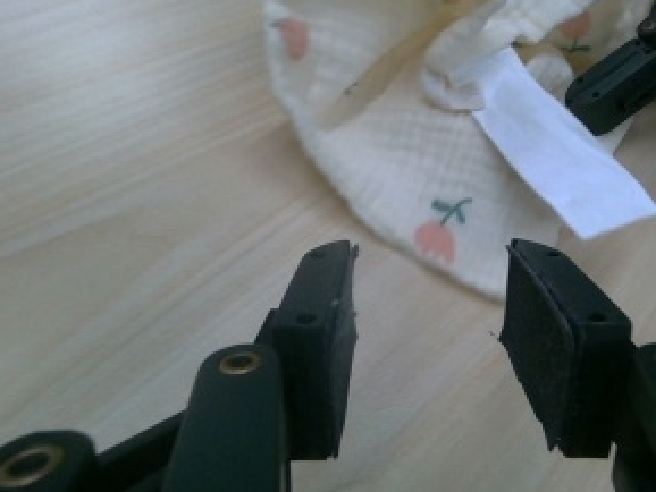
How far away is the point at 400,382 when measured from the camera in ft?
0.487

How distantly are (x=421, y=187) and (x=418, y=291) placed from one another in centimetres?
4.3

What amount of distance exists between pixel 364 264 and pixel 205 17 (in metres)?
0.146

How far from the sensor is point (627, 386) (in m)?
0.068

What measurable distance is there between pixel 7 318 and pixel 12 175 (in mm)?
53

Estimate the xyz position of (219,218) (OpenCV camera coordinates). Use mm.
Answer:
(-37, -9, 174)

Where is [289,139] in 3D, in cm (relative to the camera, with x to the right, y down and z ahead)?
(-1.5, -4.2, 19.7)

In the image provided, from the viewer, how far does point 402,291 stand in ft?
0.544

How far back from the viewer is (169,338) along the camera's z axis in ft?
0.489

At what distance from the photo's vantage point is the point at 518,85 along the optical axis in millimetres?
187

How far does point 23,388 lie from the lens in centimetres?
13.8

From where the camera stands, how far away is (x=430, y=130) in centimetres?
19.0

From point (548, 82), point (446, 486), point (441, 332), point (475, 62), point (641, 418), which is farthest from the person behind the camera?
point (548, 82)

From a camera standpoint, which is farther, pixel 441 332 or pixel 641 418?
pixel 441 332

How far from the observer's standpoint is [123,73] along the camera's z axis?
0.207 m

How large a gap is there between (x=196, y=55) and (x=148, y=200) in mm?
79

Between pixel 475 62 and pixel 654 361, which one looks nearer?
pixel 654 361

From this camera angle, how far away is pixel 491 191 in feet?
0.599

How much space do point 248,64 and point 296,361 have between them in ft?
0.576

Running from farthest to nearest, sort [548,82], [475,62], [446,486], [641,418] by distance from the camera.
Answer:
[548,82] > [475,62] > [446,486] > [641,418]

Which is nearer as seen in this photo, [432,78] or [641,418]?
[641,418]

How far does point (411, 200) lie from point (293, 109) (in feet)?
0.185

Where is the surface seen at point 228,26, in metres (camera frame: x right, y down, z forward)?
(-0.045, -0.102, 0.233)
